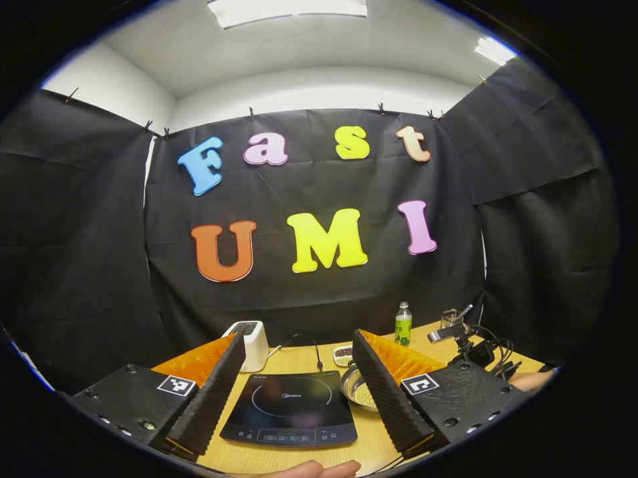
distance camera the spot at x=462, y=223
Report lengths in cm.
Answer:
94.0
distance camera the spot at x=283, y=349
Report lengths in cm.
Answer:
73.5
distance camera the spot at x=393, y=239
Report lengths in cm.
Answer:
93.4
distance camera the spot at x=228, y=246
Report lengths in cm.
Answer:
89.1
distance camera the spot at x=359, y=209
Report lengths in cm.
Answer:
96.8
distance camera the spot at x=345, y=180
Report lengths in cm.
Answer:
98.5
